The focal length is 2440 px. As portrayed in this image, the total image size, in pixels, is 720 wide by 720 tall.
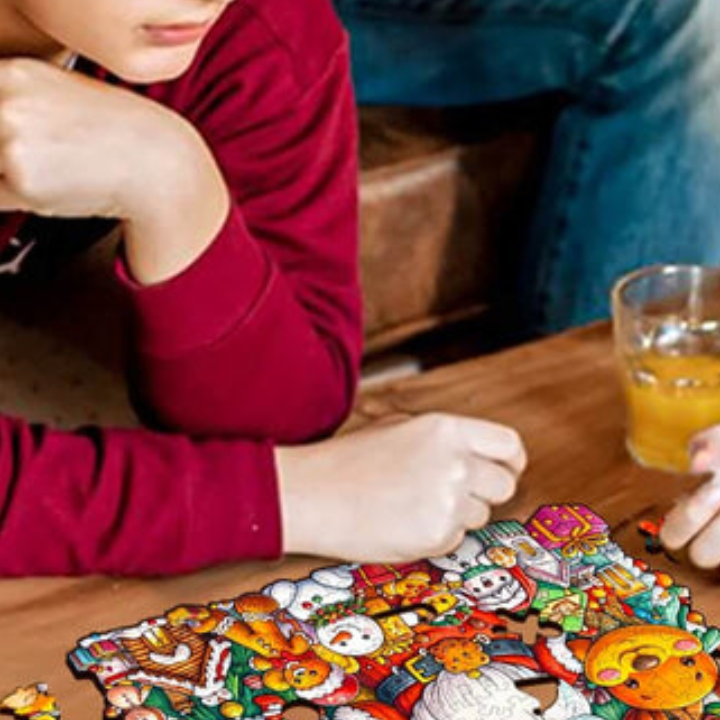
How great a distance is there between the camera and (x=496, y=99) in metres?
2.24

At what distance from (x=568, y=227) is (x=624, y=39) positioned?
0.18 metres

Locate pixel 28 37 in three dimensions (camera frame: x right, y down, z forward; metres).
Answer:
(-0.20, -0.20, 1.52)

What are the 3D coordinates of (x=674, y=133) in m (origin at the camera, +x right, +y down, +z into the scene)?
(0.28, -0.21, 2.20)

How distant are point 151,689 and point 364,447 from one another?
253 millimetres

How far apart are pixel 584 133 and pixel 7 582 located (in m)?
0.94

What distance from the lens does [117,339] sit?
1.79 meters

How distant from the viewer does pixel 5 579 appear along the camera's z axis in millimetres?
1438

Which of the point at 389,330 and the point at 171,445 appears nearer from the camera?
the point at 171,445

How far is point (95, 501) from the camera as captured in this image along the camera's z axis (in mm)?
1441

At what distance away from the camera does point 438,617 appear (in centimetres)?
138

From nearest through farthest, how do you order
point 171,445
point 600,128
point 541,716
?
point 541,716
point 171,445
point 600,128

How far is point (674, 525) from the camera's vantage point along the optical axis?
1426mm

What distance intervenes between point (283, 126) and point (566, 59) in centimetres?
59

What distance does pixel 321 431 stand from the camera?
1.65 meters

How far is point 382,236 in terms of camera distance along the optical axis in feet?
7.05

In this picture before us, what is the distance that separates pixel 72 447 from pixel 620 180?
846 mm

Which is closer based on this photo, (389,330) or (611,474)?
(611,474)

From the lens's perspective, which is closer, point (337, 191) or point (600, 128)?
point (337, 191)

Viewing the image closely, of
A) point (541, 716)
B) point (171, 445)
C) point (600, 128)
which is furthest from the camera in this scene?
point (600, 128)

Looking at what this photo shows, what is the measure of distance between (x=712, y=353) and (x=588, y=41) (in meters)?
0.66

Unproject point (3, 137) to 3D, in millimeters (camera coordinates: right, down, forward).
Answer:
(-209, -130, 1450)

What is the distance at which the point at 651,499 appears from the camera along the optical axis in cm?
151
